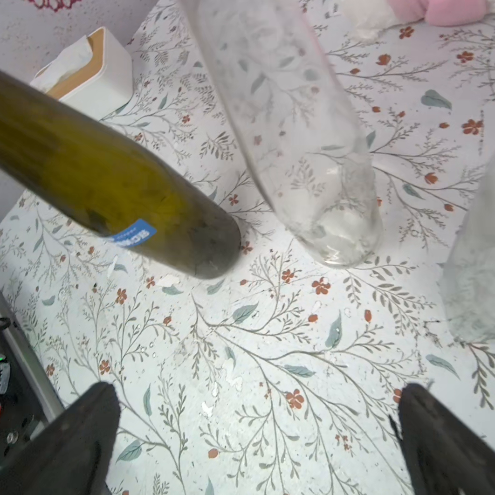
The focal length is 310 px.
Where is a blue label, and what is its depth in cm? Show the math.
Location: (141, 229)
Opposite edges: (117, 245), (149, 225)
Size in pixels = √((149 - 117)² + (245 - 225)²) = 38 px
True size ≈ 2.7 cm
Depth = focal length × true size / size in pixels = 310 × 2.7 / 38 = 22.0 cm
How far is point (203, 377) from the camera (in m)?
0.320
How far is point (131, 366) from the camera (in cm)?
35.9
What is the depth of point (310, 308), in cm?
30.1
